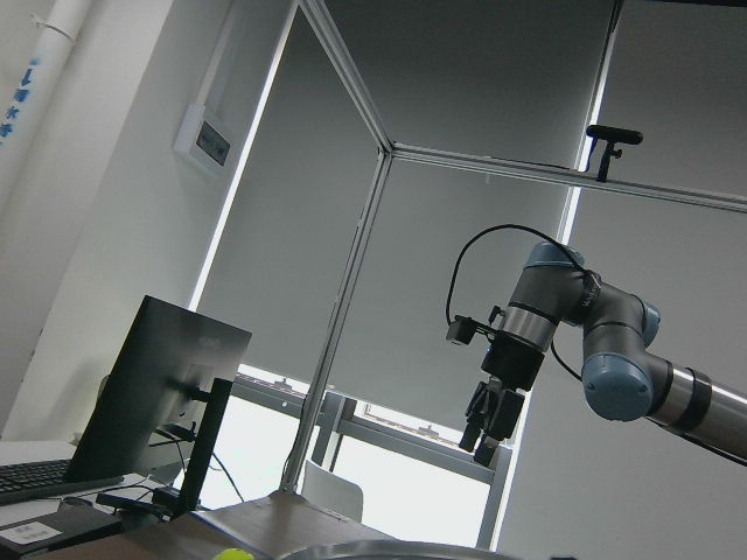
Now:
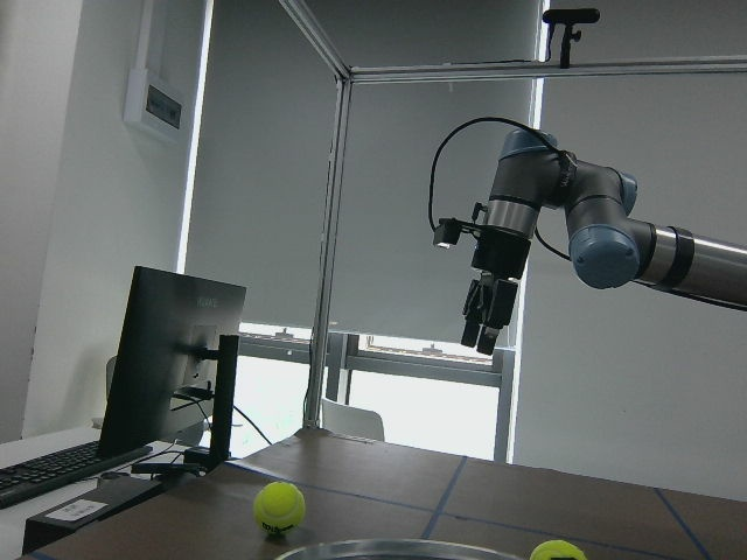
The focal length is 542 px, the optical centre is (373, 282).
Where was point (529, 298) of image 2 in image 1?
[534, 401]
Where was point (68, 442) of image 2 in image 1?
[41, 456]
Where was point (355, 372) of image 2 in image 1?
[346, 438]
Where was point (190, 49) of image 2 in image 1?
[251, 98]
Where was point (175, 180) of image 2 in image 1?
[210, 215]
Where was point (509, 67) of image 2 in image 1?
[547, 170]
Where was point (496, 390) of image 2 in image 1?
[487, 487]
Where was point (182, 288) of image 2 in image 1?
[186, 324]
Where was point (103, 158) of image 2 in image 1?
[146, 182]
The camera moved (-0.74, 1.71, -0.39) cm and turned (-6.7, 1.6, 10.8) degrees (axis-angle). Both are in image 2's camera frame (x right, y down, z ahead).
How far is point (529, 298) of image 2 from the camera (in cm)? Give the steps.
In image 1: (534, 401)
Lens distortion: small
Without the rotation = (534, 401) rotated by (6.7, -1.6, -10.8) degrees = (528, 306)
Shift in y = 306 - 298 = 8 px, too small to triangulate
Estimated depth ≈ 235.7 cm
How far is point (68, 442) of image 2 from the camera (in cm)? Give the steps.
In image 1: (41, 456)
Lens distortion: small
Without the rotation = (41, 456) rotated by (6.7, -1.6, -10.8) degrees = (65, 449)
Shift in y = 449 - 442 = 7 px, too small to triangulate
Estimated depth ≈ 137.7 cm
